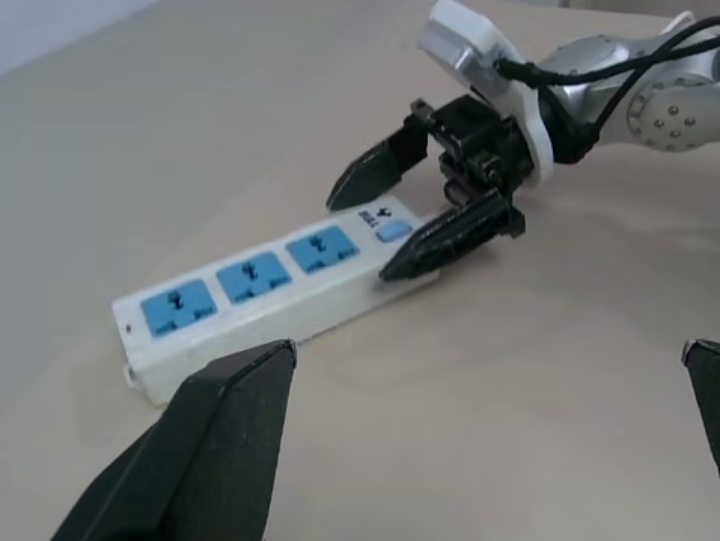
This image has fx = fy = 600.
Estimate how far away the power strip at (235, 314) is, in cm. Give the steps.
Actual size ≈ 14.8 cm
Edge pixels: (127, 356), (390, 255)
Apparent size = √((390 - 127)² + (356 - 255)²) = 282 px
Distance from the camera = focal length · actual size / apparent size = 600 · 14.8 / 282 = 31.5 cm
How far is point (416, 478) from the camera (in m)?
0.272
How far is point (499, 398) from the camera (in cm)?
30.2
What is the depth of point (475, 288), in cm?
36.1
